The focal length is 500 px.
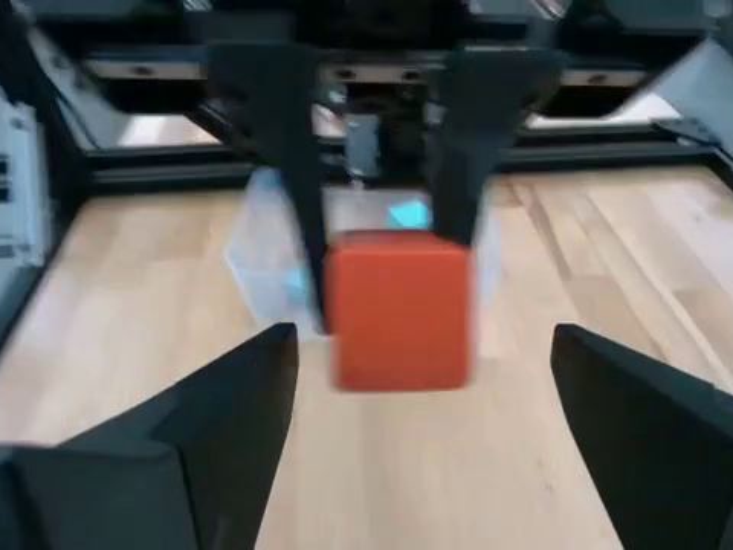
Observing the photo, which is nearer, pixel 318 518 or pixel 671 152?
pixel 318 518

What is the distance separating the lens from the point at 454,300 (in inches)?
3.94

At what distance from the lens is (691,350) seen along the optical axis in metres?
0.386

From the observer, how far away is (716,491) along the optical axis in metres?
0.063

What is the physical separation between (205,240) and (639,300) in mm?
406

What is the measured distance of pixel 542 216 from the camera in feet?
1.671

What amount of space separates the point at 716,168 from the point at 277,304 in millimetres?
528

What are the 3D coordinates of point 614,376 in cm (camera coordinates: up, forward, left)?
(-1.8, 8.4, -4.3)

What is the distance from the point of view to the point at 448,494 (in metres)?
0.310

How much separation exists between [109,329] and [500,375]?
31.7cm

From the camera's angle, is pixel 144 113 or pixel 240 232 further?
pixel 240 232

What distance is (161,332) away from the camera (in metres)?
0.408

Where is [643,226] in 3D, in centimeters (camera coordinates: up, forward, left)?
(4.9, 49.5, -28.3)

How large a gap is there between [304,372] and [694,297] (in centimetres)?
34.3

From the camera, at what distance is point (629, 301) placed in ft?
1.392

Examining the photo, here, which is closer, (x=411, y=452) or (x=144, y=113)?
(x=144, y=113)

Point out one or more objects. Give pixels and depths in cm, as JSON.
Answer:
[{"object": "block", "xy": [402, 312], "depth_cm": 10.1}]

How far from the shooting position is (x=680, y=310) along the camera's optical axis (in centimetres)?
41.5
